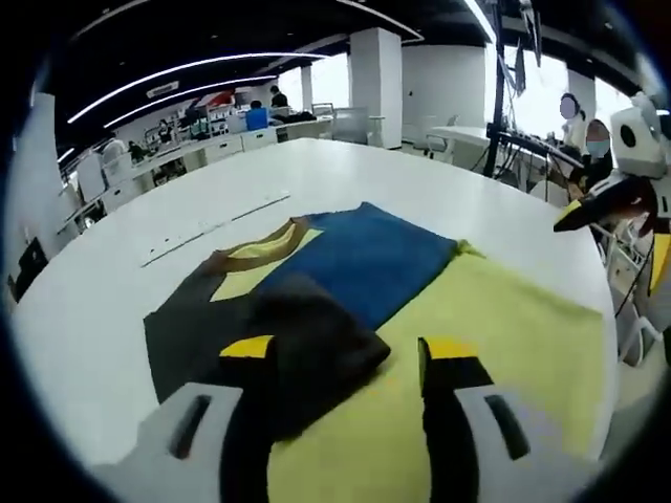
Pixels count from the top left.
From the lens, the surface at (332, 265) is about 216 mm away.
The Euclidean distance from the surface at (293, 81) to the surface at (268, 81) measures 810 mm.
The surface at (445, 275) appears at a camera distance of 201 mm.
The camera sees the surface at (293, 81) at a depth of 4980 mm.
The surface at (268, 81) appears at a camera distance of 5004 mm.
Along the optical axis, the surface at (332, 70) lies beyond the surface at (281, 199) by 3775 mm.
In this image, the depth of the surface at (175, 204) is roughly 409 mm.
